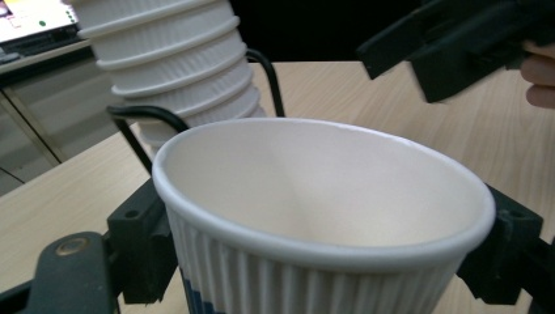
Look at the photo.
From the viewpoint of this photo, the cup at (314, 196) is 9.0 centimetres away.
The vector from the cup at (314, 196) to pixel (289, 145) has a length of 1.8 centimetres.
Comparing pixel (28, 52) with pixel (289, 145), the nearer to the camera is pixel (289, 145).
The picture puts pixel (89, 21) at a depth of 12.6 centimetres.
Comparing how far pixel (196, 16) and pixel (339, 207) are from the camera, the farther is pixel (196, 16).
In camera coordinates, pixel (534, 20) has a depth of 10.5 centimetres.
